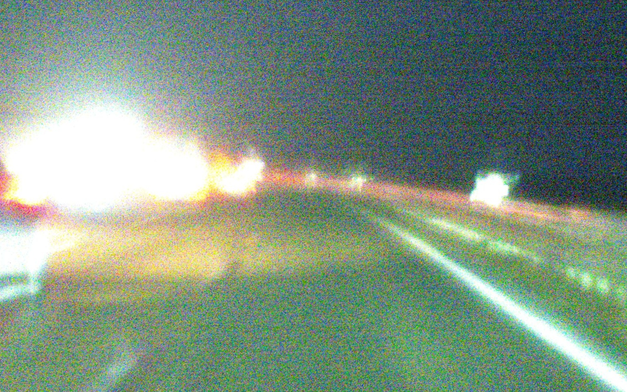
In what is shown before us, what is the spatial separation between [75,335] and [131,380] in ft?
9.68

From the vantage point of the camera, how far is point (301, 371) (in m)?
10.8

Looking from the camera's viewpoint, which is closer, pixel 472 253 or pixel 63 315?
pixel 63 315

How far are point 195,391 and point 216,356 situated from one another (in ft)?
7.03

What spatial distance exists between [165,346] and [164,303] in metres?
3.70

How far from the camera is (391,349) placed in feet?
40.1

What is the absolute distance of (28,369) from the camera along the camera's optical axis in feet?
36.5

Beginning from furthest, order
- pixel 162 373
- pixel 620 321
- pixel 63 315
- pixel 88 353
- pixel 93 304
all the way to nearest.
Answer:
1. pixel 93 304
2. pixel 63 315
3. pixel 620 321
4. pixel 88 353
5. pixel 162 373

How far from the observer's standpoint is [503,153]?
25610mm

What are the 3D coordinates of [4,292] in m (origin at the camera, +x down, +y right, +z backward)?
(0.86, -2.78, -12.91)

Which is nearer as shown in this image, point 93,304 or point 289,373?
point 289,373

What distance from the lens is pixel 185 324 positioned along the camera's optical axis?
14.0 m

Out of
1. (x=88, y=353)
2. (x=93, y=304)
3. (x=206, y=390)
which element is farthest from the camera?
(x=93, y=304)

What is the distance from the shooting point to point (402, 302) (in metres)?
16.5

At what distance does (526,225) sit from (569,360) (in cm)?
1392

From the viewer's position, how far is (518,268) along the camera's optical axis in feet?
68.7

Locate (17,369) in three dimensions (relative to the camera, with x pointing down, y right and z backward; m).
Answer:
(1.33, -2.28, -11.07)

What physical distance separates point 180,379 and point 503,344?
3297 mm

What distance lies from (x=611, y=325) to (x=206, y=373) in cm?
506

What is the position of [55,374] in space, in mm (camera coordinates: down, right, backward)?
(1327, -1937, -10760)

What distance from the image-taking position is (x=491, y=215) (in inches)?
1009

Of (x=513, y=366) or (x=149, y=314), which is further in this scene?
(x=149, y=314)

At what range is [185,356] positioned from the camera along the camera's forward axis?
11784 mm
